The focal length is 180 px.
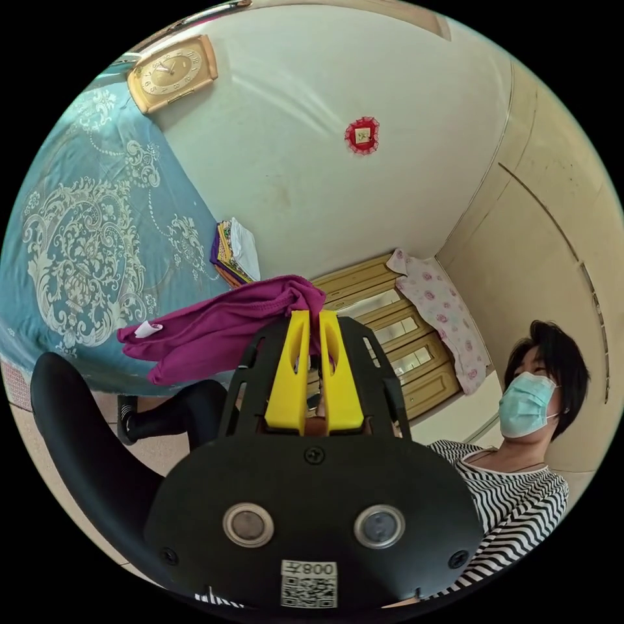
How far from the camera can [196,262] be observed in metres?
0.780

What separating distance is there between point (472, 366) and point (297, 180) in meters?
2.771

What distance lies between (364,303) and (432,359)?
1.134 m

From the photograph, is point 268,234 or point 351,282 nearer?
point 268,234

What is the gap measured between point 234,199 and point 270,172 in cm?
32.5

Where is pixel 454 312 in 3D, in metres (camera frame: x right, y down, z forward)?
(1.887, -0.056, 2.047)

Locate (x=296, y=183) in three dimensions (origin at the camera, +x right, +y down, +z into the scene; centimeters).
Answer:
(-14.3, -102.2, 117.6)

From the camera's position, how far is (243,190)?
1070 mm

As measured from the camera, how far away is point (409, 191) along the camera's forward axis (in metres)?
1.519

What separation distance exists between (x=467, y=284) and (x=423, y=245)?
39.01 inches

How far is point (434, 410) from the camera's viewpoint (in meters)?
1.694

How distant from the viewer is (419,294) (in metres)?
2.184

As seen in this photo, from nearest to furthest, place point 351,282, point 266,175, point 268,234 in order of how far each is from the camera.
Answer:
point 266,175, point 268,234, point 351,282

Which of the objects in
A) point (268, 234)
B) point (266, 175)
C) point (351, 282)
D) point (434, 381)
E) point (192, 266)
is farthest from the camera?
point (351, 282)

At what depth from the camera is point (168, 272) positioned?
0.538 meters

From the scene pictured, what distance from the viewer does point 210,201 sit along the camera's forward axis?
1.021 meters

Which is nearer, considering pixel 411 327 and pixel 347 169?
pixel 347 169

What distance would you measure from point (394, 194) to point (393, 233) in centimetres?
66.0

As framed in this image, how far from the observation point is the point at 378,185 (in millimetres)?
1388

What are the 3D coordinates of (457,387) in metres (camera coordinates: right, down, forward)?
(1.767, 0.875, 1.747)

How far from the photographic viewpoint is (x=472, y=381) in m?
1.683

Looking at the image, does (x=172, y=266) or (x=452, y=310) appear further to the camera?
(x=452, y=310)

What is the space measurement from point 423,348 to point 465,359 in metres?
0.591
